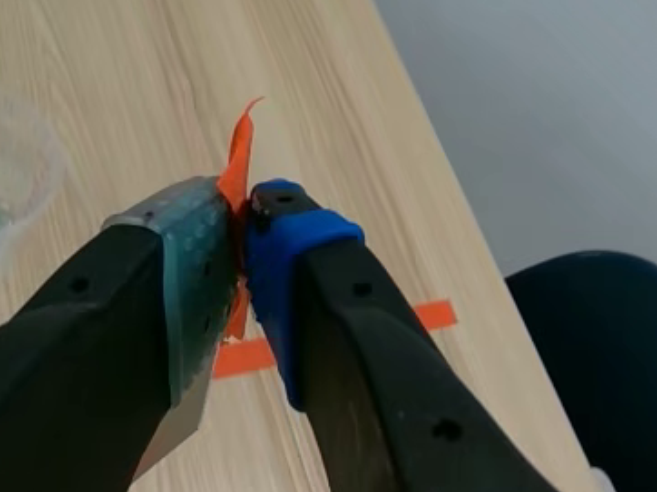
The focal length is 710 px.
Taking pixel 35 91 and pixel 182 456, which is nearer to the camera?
pixel 182 456

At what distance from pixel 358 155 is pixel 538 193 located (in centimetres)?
71.2

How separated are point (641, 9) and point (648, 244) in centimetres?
48.0

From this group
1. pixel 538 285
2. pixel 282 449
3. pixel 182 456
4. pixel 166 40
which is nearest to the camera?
pixel 182 456

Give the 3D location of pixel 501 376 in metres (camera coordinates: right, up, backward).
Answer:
(0.128, -0.096, -0.540)

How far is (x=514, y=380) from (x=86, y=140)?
35.4 centimetres

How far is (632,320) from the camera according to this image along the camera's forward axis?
0.563 metres

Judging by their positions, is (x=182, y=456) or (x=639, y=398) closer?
(x=182, y=456)

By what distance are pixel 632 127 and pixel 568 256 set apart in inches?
21.29

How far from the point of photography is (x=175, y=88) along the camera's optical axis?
0.521 m

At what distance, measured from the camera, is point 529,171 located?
1170mm

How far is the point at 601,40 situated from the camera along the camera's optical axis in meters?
0.942

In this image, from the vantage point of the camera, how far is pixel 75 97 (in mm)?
479

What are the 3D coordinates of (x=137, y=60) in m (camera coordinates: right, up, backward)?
(-0.143, 0.138, -0.516)

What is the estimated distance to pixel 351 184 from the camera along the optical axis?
0.557m

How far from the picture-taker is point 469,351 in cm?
53.7

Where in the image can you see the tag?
[240,149]

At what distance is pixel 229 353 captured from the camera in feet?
1.476
